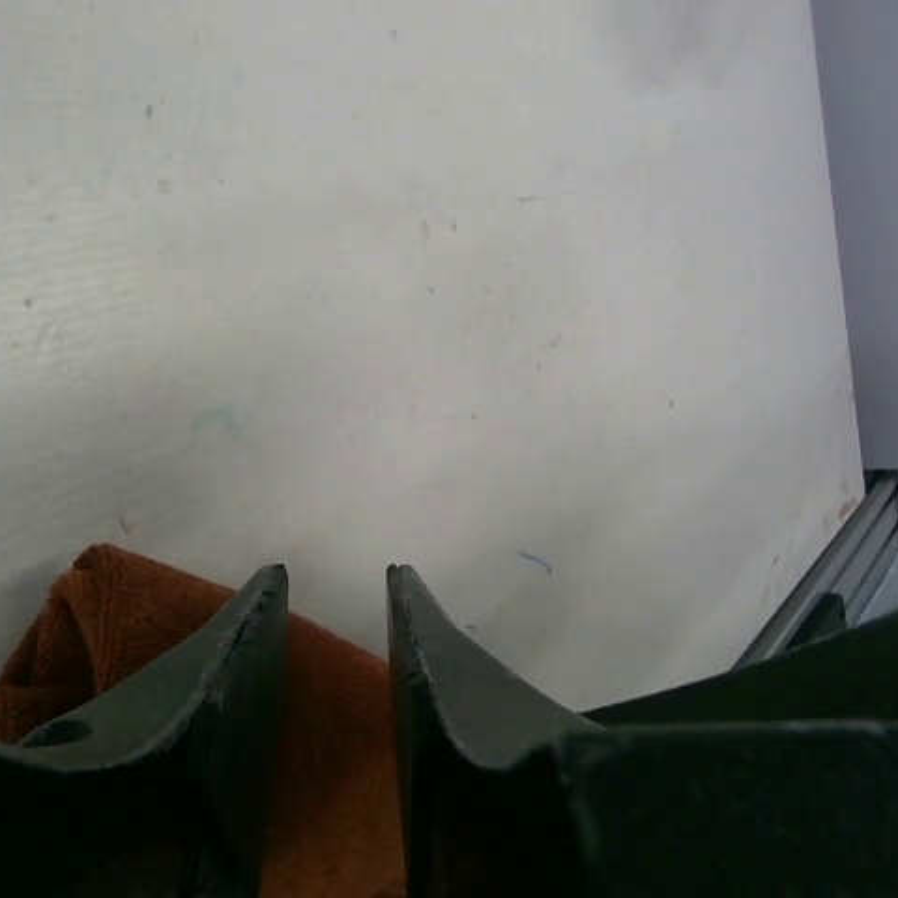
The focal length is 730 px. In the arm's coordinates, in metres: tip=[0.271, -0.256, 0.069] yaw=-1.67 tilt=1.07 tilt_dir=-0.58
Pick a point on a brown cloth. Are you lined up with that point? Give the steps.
Brown cloth: at (86, 618)
Spot straight below the gripper: (201, 554)
Offset right in the image ≈ -0.045 m
Offset up in the image ≈ -0.006 m
Image right, in the arm's axes = (cos(yaw), sin(yaw)) = (cos(-1.67), sin(-1.67)) = (-0.099, -0.995)
Image up, in the arm's axes = (-sin(yaw), cos(yaw)) = (0.995, -0.099)
Move = offset right × image right + offset up × image up = -0.045 × (-0.099, -0.995) + (-0.006) × (0.995, -0.099) = (-0.002, 0.045) m
New position = tip + move = (0.271, -0.256) + (-0.002, 0.045) = (0.269, -0.211) m
Length of the move = √((-0.002)² + 0.045²) = 0.045 m
Lined up (within 0.02 m)? 0.045 ≥ 0.02, so no
